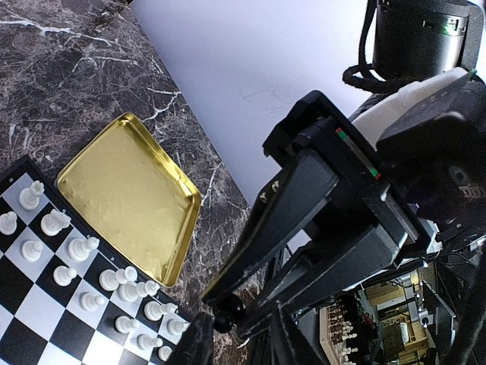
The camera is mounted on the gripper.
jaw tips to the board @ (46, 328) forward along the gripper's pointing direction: 0.016 meters
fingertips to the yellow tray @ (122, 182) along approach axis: 0.199 meters
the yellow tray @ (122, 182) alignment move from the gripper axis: left: 0.137 meters; down: 0.029 meters
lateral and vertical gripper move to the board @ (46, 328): left: 0.141 meters; down: 0.064 meters
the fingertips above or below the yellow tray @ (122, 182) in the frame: below
